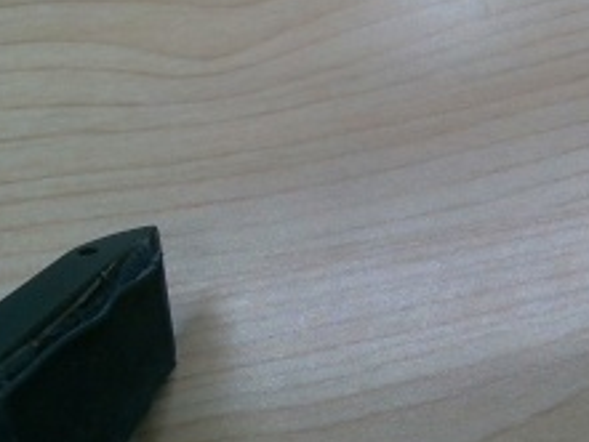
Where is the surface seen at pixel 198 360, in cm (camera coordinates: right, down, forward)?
(-1.6, 2.4, 10.2)

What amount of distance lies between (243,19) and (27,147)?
5.2 centimetres

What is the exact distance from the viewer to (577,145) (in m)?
0.11

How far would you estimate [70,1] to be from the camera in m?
0.14

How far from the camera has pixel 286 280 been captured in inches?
4.16

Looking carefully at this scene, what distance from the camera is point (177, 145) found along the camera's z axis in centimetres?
12.3

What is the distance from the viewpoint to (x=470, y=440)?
0.289 ft

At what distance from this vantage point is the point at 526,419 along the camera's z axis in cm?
8.8

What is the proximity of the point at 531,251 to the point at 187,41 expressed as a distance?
0.09 meters

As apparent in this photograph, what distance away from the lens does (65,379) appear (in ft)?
0.22

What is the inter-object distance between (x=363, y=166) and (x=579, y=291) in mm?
47

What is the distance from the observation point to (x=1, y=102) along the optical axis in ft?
0.44

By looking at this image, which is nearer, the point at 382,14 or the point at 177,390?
the point at 177,390

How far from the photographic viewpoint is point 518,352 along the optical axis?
0.304 feet

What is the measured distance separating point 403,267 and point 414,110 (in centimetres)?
3.5

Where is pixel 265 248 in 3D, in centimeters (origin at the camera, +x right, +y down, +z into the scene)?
(-0.5, 0.5, 10.9)

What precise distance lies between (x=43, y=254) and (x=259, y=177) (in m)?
0.04

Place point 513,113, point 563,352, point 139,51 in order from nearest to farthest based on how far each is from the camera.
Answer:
point 563,352 → point 513,113 → point 139,51

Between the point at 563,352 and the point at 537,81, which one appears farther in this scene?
the point at 537,81

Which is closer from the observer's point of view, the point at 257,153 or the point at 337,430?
the point at 337,430

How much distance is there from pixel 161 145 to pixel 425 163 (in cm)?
5.3

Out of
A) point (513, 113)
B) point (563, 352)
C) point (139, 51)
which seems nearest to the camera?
point (563, 352)

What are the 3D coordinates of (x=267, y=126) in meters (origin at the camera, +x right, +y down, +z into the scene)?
(-0.005, -0.019, 0.121)
